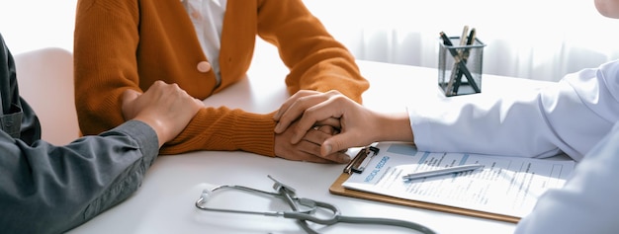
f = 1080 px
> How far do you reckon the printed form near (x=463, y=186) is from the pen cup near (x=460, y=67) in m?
0.35 meters
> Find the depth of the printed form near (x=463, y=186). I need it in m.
1.35 meters
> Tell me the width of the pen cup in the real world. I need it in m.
0.09 meters
